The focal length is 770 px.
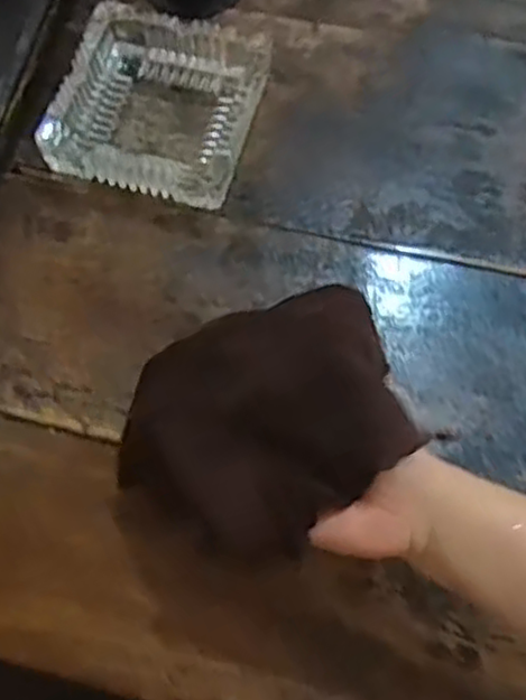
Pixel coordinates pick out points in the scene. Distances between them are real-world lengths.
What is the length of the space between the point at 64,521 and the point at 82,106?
335 millimetres

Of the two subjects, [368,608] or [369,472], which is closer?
[369,472]

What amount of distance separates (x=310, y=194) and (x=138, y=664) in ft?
1.23

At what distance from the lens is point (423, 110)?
0.65 metres

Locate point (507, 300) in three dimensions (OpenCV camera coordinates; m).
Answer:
(0.182, -0.036, 0.584)

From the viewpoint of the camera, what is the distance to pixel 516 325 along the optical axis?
57.6 cm

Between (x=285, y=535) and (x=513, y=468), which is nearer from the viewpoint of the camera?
(x=285, y=535)

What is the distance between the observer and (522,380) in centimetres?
55.8

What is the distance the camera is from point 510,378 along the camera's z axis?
559mm

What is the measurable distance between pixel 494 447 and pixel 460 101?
296 millimetres

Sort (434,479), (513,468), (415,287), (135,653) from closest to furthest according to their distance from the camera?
(434,479) < (135,653) < (513,468) < (415,287)

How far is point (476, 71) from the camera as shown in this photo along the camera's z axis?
666mm

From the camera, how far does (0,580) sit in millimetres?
507

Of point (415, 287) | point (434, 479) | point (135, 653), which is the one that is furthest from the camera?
point (415, 287)

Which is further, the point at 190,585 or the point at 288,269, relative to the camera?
the point at 288,269

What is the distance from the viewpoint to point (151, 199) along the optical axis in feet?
2.05

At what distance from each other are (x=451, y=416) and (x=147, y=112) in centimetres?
35.4

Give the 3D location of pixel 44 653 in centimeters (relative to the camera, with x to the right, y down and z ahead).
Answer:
(-14.3, 19.8, 48.4)

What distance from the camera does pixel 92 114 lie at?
64.1 cm

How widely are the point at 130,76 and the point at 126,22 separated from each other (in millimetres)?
41

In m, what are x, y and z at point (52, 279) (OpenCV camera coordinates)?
(-0.164, -0.055, 0.600)

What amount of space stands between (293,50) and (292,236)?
186 mm

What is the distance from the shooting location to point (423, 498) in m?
0.39
